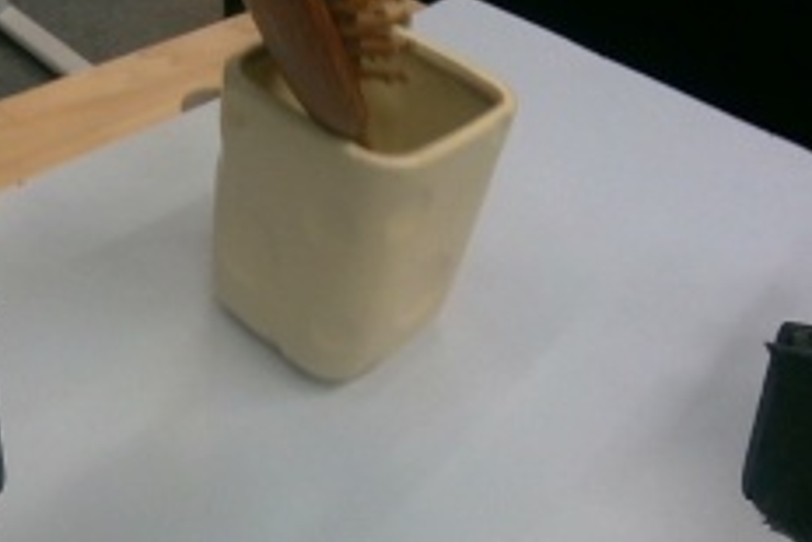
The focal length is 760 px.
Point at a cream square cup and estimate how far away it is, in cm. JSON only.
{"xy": [344, 222], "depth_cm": 24.2}
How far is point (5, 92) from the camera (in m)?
1.520
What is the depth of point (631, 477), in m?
0.295
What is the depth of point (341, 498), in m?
0.272
